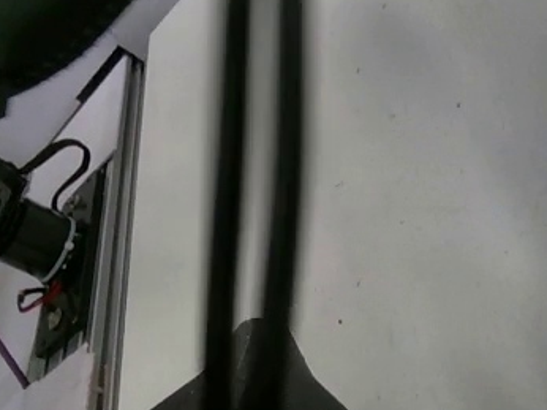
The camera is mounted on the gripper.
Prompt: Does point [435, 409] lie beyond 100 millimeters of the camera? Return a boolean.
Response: true

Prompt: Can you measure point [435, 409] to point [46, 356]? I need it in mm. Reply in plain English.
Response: Point [435, 409] and point [46, 356] sit about 408 millimeters from each other.

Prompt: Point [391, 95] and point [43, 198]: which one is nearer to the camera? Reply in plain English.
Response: Between point [391, 95] and point [43, 198], the lens is nearest to point [391, 95].

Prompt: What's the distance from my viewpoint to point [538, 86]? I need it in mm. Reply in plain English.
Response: From where the picture was taken, point [538, 86] is about 260 millimeters away.

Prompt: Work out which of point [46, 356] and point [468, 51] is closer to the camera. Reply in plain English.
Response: Of the two, point [46, 356] and point [468, 51], the one nearest the camera is point [468, 51].

